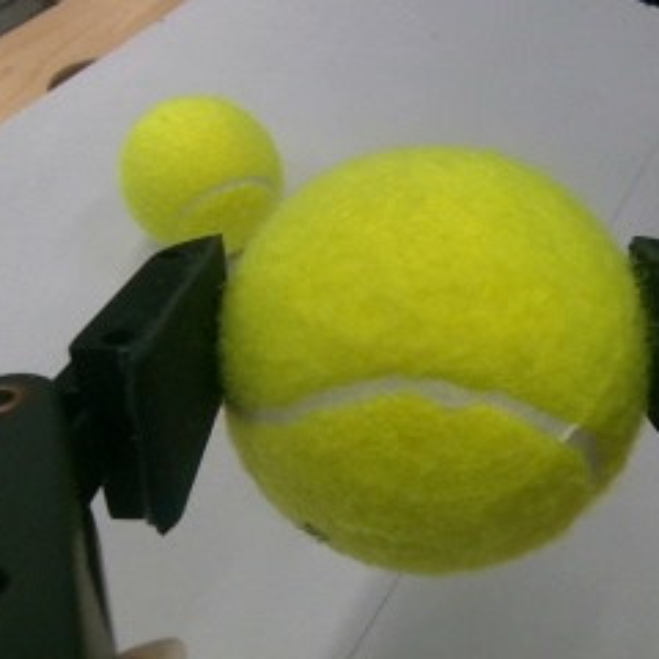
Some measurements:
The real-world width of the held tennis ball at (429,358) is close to 6.8cm.
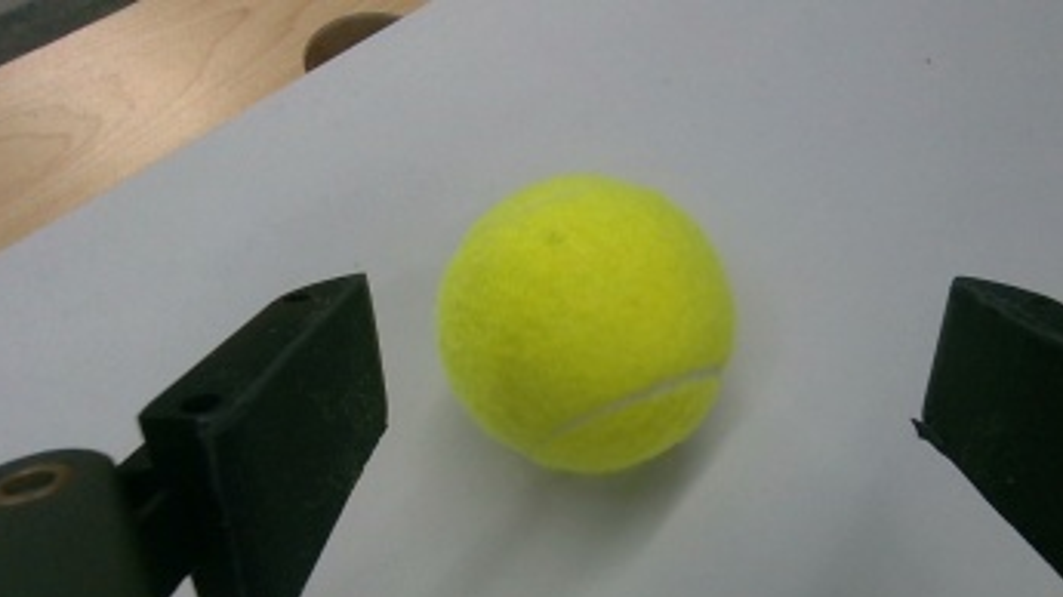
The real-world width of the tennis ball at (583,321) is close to 6.2cm.
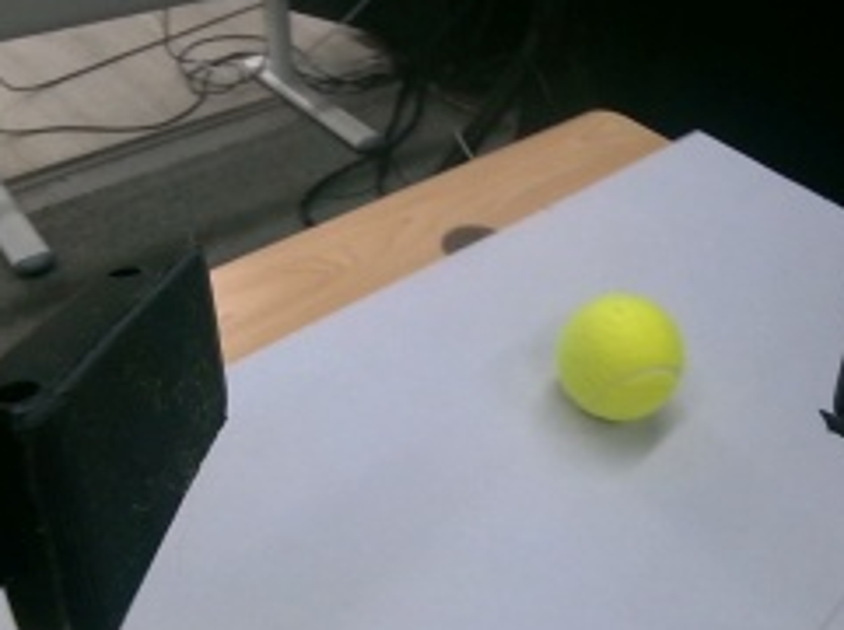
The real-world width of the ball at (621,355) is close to 6.5cm.
